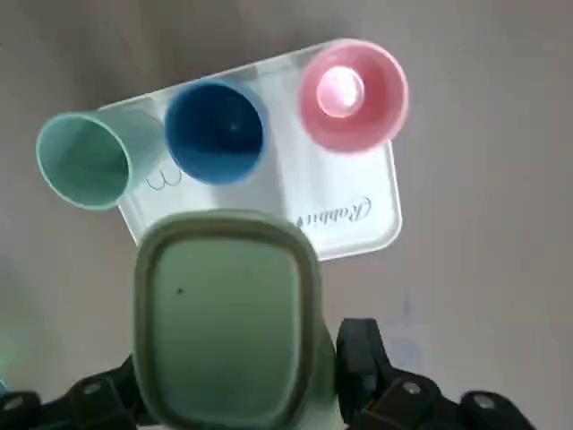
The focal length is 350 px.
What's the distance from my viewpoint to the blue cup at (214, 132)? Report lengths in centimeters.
approximately 34.3 cm
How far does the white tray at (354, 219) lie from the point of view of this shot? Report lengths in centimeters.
approximately 39.0 cm
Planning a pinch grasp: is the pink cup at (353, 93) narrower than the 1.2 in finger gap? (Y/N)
N
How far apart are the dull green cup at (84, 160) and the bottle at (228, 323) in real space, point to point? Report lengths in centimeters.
approximately 29.4 cm
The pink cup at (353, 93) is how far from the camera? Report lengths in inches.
approximately 13.2 in
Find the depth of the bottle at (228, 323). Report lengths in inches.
approximately 3.8 in
